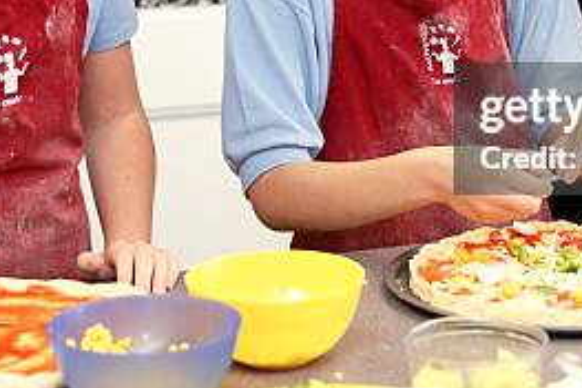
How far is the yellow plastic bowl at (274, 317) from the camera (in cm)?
147.6
